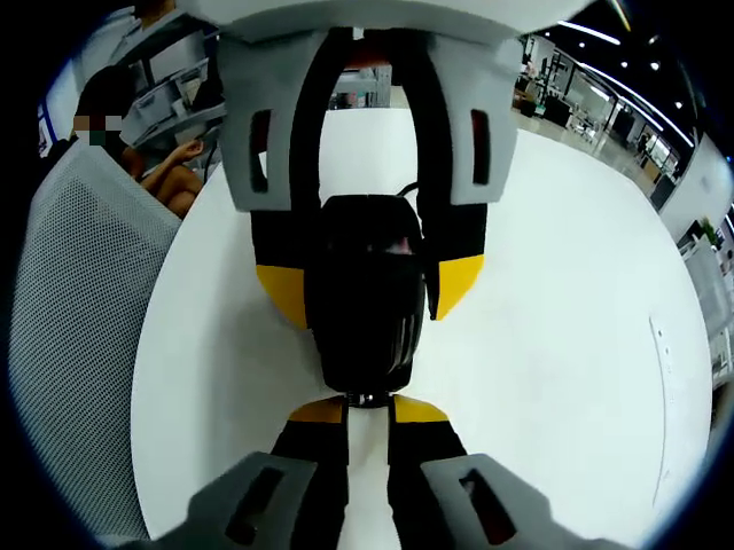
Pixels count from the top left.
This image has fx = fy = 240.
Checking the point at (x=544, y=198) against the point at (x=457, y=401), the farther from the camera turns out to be the point at (x=544, y=198).
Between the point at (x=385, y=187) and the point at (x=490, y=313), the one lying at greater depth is the point at (x=385, y=187).
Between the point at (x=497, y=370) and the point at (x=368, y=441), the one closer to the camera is the point at (x=368, y=441).
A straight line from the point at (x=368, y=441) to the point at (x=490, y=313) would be 0.119 metres long.
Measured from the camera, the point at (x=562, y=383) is 0.128 metres away.
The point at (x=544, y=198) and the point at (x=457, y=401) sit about 0.269 metres from each other.
